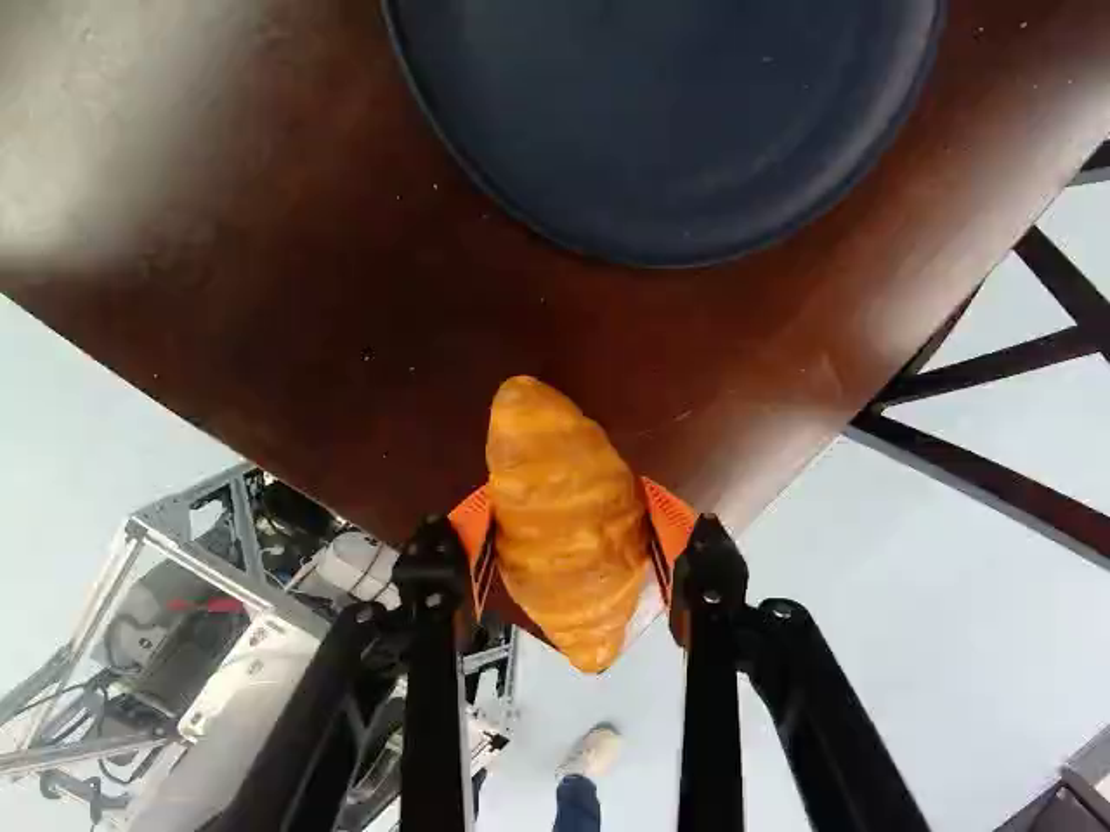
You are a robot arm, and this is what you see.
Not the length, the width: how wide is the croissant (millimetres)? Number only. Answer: 56
